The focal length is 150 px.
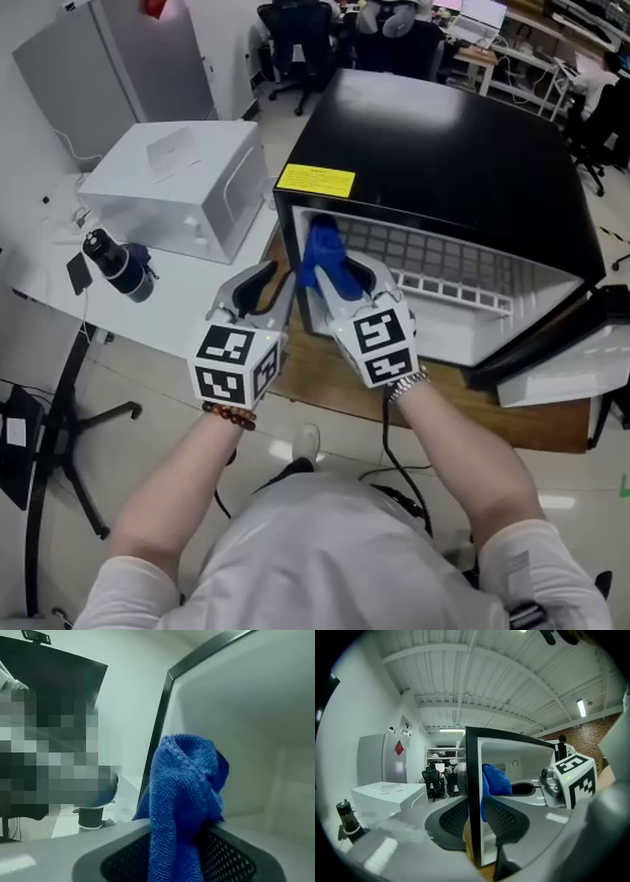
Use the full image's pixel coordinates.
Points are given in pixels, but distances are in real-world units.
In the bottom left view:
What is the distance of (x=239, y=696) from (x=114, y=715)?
4.824ft

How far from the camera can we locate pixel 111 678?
1.421 metres

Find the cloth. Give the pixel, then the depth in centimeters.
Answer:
(175, 822), 8.1 centimeters

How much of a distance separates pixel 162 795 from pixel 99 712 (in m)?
1.485

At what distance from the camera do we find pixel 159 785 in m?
0.084

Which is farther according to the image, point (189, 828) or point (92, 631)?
point (92, 631)

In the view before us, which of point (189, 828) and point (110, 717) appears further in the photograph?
point (110, 717)

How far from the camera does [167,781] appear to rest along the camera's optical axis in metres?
0.083

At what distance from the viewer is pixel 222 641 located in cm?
7.6

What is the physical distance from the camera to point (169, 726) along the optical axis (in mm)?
123

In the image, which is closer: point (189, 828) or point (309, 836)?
point (189, 828)

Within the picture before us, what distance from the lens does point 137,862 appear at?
78 millimetres

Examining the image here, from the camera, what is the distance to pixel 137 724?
1532 millimetres

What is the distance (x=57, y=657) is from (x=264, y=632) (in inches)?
50.37

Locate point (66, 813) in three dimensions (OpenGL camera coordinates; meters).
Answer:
(-0.483, -0.304, -0.751)

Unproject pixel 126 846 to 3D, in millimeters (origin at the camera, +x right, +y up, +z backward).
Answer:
(-15, -43, -69)

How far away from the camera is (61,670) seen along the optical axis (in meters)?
0.900

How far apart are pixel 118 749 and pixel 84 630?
51.32 inches
